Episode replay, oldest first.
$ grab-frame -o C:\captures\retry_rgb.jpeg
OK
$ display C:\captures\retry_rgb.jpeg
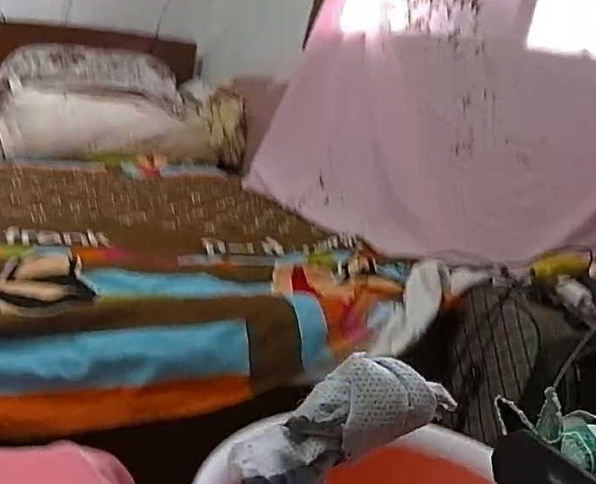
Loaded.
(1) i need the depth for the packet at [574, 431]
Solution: 15.8cm.
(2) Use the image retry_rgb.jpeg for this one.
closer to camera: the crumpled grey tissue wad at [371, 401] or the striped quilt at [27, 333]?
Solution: The crumpled grey tissue wad.
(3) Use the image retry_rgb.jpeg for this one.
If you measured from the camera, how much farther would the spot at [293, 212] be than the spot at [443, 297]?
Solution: 71.7cm.
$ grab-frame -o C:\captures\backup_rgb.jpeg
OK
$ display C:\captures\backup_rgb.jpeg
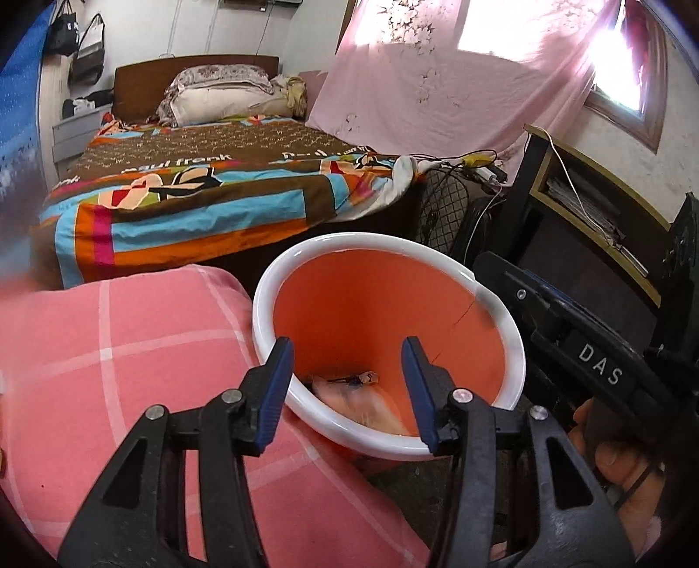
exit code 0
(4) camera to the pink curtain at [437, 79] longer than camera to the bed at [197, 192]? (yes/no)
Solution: Yes.
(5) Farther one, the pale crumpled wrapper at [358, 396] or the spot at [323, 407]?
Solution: The pale crumpled wrapper at [358, 396].
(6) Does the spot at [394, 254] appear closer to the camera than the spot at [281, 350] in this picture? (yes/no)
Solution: No.
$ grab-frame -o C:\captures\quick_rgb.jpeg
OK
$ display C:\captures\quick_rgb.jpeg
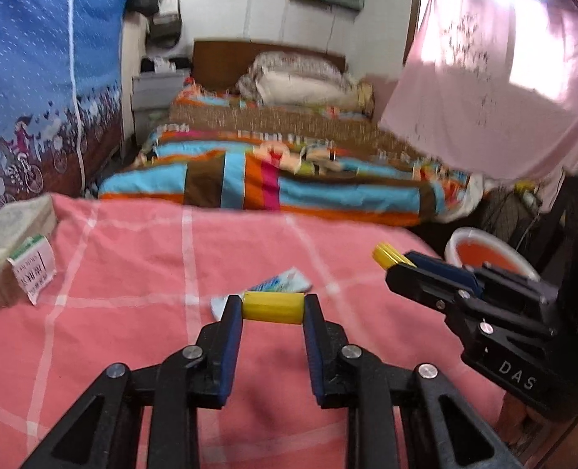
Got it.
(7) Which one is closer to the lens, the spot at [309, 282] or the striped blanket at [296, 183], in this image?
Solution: The spot at [309, 282].
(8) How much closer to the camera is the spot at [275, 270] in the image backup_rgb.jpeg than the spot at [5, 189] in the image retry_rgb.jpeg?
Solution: 95.5cm.
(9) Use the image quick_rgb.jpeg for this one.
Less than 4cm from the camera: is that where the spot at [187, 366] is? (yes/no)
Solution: No.
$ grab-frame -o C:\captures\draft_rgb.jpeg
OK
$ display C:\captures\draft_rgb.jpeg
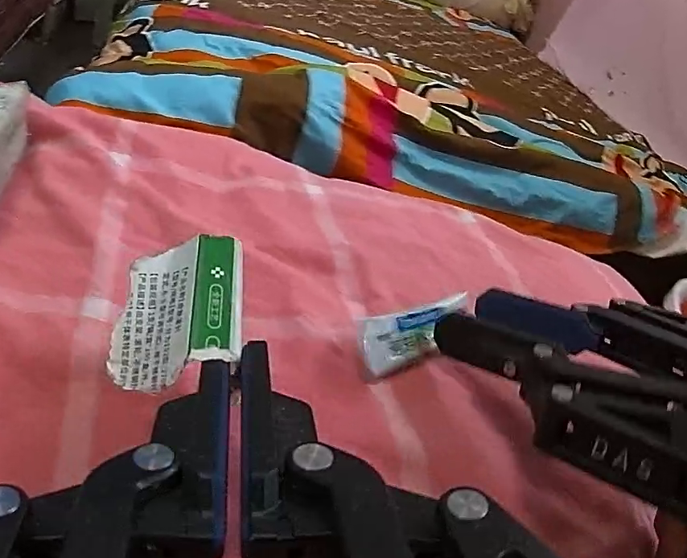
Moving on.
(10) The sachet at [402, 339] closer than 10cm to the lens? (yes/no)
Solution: No.
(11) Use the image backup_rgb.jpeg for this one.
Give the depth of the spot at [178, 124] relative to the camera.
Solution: 118.0cm.
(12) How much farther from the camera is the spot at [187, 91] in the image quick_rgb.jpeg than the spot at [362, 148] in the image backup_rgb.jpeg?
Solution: 53.3cm.
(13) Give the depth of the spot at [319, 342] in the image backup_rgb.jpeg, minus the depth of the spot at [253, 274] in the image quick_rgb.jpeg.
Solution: 20.7cm.
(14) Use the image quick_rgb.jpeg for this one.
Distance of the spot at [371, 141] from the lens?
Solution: 119.2cm.
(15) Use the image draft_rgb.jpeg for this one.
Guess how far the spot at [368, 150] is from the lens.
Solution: 53.3cm.
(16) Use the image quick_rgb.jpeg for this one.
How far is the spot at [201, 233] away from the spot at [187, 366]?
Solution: 16.7cm.
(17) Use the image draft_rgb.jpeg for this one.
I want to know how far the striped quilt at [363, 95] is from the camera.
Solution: 53.8cm.
